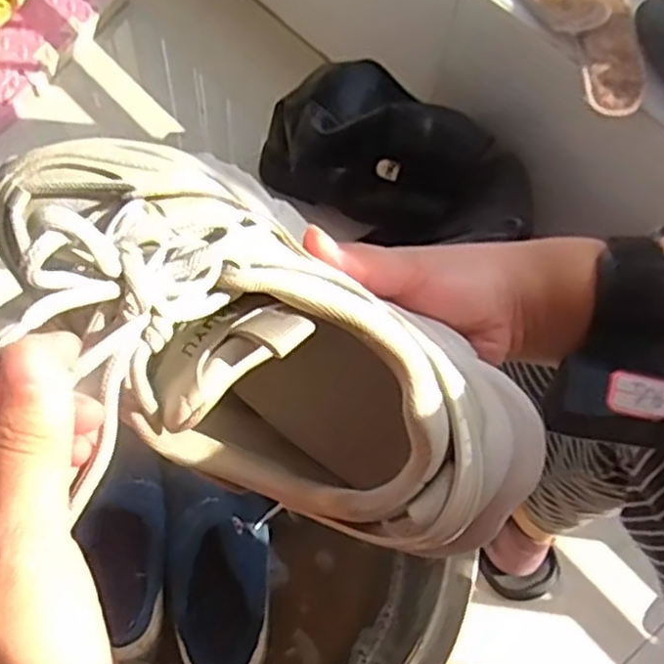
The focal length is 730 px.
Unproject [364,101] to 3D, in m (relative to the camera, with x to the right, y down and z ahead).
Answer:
(0.034, -0.285, 1.003)

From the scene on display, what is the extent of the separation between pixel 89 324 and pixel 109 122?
1020 mm

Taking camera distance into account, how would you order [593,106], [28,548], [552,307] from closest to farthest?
[28,548] < [552,307] < [593,106]

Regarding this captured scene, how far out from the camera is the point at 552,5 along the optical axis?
2.994 feet

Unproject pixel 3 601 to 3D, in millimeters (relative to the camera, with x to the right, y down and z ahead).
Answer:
(-79, 65, 159)

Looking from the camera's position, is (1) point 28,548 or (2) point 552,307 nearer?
(1) point 28,548

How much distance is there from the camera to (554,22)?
902 millimetres

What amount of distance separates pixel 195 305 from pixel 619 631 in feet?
2.44

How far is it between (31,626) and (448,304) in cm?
22.5

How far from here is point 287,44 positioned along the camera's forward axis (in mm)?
1295

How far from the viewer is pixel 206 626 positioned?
689 millimetres

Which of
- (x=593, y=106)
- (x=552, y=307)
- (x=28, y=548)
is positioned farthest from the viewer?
(x=593, y=106)

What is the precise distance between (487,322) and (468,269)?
0.03m

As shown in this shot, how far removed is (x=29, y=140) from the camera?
1139 millimetres

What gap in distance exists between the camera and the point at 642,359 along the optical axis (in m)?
0.35

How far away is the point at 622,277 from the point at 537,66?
2.117ft

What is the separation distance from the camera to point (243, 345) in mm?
242

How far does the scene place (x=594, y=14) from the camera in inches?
35.12

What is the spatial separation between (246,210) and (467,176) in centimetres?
70.7

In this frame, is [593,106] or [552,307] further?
[593,106]

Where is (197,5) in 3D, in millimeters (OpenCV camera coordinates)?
(-261, -589, 1446)

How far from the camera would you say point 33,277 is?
20.2 centimetres
